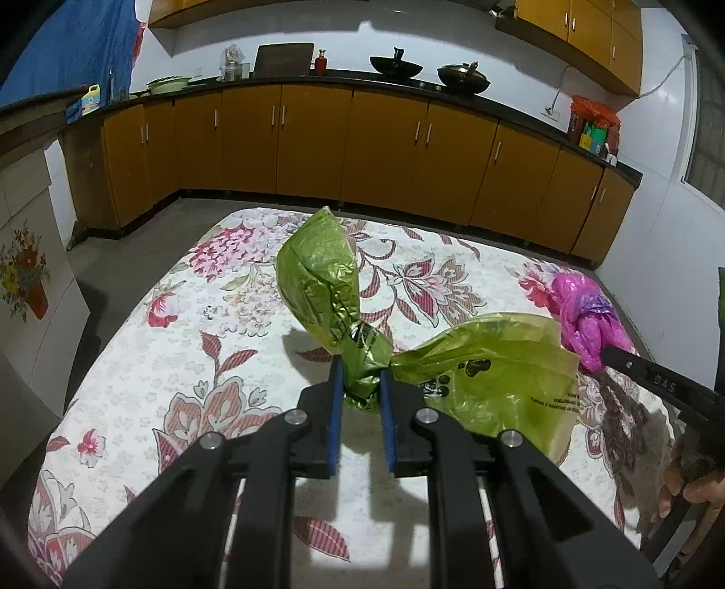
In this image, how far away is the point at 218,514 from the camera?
4.6 cm

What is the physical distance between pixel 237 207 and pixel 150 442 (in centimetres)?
159.0

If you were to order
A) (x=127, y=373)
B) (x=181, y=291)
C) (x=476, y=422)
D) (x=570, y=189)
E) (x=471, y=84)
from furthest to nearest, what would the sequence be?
(x=570, y=189), (x=471, y=84), (x=181, y=291), (x=127, y=373), (x=476, y=422)

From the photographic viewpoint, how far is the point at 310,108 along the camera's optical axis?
45.93 inches

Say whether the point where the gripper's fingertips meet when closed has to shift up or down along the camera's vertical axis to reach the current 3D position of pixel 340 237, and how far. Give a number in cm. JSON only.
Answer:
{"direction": "up", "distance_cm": 6.3}

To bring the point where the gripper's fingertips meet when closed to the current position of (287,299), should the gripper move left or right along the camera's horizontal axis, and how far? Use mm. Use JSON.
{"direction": "left", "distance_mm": 37}

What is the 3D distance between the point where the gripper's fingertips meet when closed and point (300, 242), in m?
0.07

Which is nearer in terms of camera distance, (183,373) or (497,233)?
(183,373)

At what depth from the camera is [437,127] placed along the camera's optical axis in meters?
1.17

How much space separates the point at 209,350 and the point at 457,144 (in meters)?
1.45

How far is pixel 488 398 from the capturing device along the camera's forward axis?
11.0 cm

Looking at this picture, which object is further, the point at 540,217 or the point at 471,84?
the point at 540,217

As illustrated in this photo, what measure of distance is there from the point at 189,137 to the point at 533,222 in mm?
2157

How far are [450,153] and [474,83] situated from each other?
496mm

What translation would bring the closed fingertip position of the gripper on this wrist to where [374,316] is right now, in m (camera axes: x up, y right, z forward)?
(0.019, 0.011, 0.082)

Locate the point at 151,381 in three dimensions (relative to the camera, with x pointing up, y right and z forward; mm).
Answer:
(-55, -136, 137)

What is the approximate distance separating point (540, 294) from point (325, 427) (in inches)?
11.34

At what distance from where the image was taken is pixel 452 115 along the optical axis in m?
1.12

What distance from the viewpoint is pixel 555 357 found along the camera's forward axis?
117 mm

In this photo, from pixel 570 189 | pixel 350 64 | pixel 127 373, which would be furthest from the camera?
pixel 350 64

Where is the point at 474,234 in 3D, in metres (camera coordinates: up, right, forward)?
(0.372, 0.685, 1.551)

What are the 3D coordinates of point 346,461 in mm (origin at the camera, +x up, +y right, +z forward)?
(-86, -7, 126)

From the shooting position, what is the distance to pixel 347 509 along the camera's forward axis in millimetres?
106

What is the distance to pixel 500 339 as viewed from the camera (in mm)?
121

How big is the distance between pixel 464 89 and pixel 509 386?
1.70 m

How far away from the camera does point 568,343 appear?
0.20 metres
